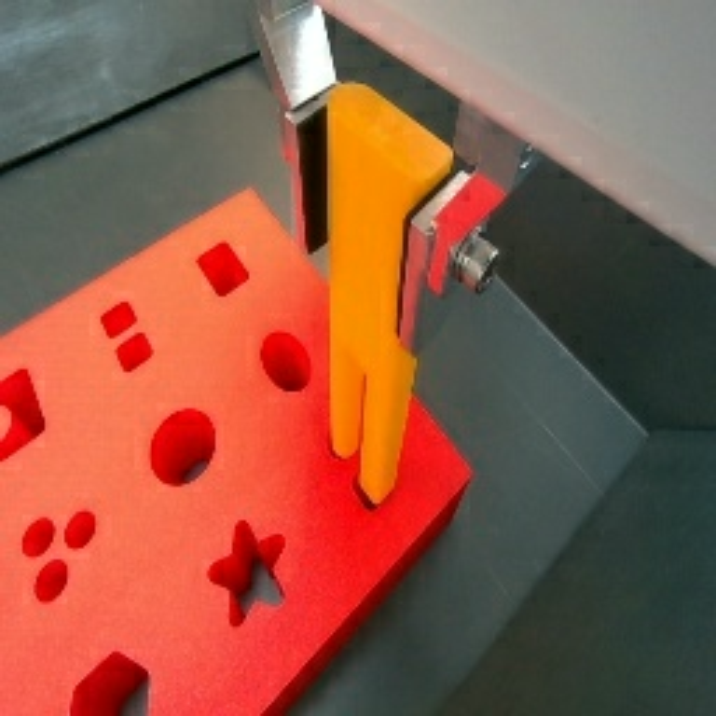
3D distance between the spot at 79,409 and the spot at 451,524 ... 226 mm.
nearest to cam (the spot at 236,513|the spot at 625,457) ... The spot at 236,513.
direct distance the spot at 236,513–the spot at 102,611 ... 68 mm.
the spot at 225,62 to the spot at 303,222 straight line ... 428 mm.
